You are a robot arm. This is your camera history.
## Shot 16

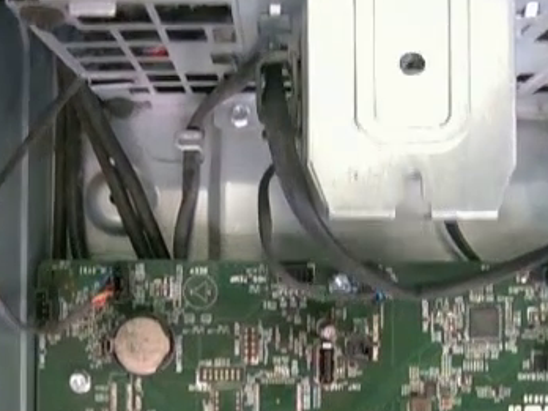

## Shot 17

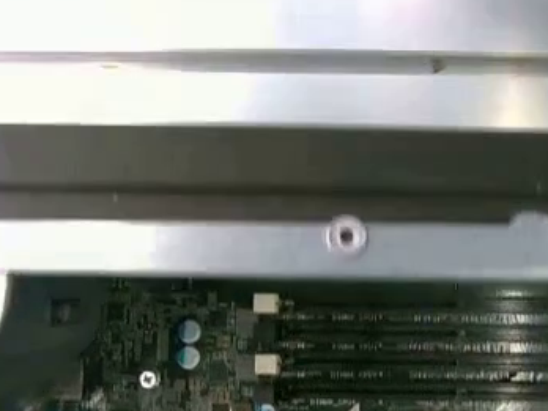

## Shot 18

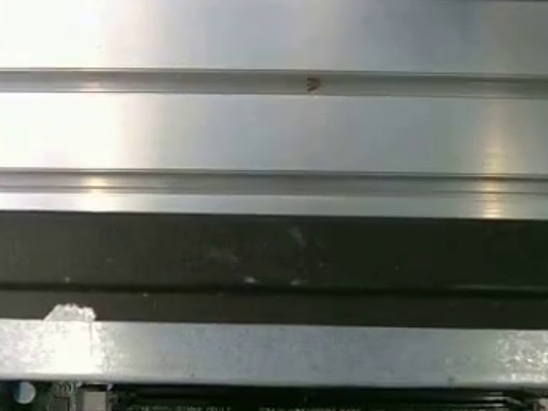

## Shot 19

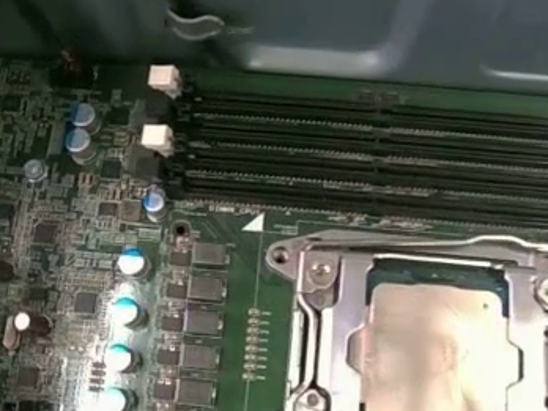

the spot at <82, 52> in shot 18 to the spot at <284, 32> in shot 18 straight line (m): 0.08
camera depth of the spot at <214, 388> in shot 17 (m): 0.22
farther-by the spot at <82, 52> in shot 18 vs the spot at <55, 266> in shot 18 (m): 0.18
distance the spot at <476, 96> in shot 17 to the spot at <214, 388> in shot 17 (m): 0.16
